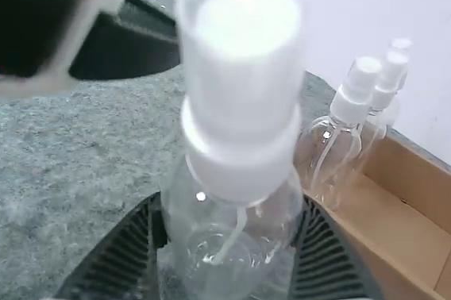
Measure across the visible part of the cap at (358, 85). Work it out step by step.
True span ~ 5.1 cm
Edges: (343, 121), (372, 57)
Apparent span = sqrt((372 - 343)**2 + (121 - 57)**2) = 70 px
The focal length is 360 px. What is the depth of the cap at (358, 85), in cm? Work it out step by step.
Distance from the camera = focal length * true span / apparent span = 360 * 5.1 / 70 = 26.2 cm
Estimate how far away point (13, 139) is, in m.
0.290
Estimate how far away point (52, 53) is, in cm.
10.6
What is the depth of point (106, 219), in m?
0.255
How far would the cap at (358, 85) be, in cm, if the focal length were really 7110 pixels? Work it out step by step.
Distance from the camera = focal length * true span / apparent span = 7110 * 5.1 / 70 = 518.0 cm
